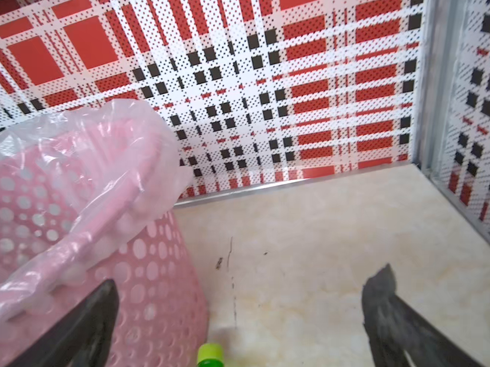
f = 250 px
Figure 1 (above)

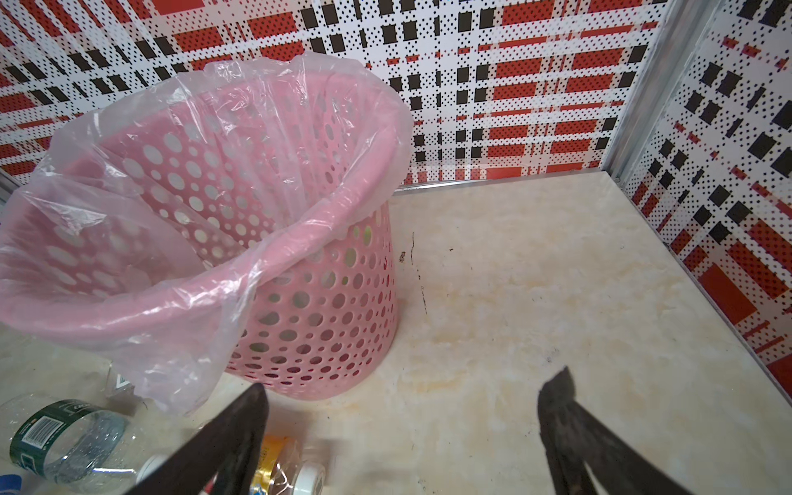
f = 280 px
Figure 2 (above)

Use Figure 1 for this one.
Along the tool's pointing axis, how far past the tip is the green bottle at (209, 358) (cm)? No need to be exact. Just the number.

8

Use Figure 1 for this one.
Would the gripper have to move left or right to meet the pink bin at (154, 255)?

left

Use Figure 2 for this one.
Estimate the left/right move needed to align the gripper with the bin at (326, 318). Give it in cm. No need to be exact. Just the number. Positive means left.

5

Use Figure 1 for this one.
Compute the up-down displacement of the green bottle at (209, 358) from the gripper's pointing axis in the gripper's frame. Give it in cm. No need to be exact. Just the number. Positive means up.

-21

